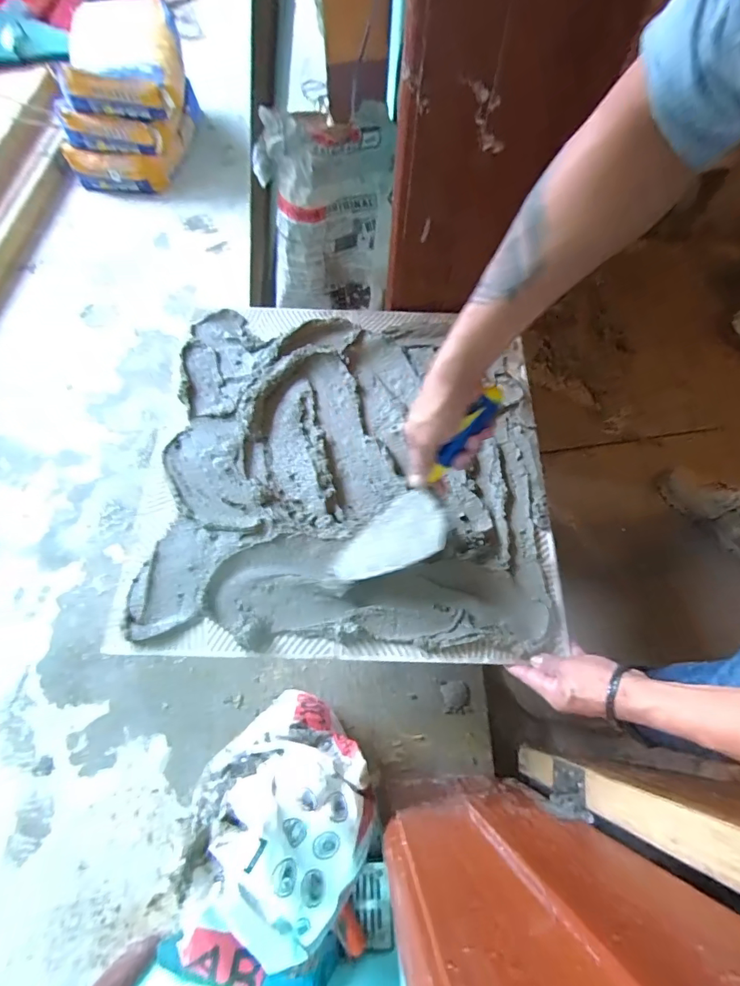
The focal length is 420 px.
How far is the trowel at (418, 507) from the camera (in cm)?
51.3
